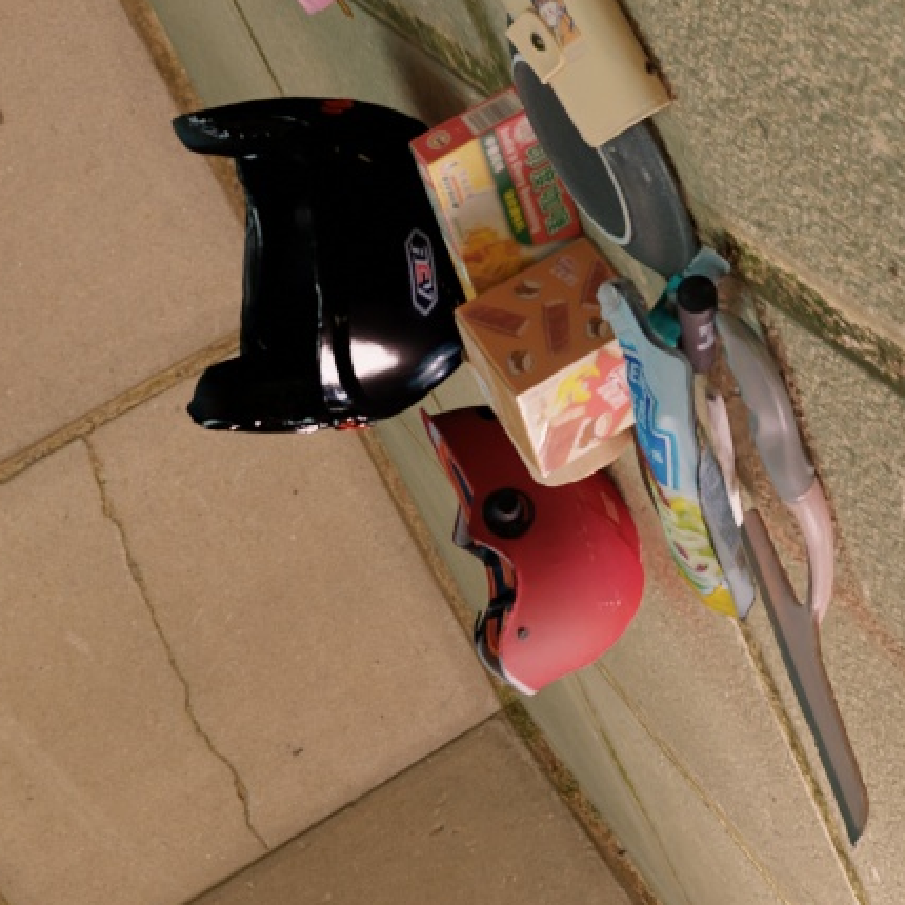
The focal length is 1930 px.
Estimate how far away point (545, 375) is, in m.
1.121
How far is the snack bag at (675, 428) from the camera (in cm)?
104.0
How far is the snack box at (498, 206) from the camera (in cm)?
113.6
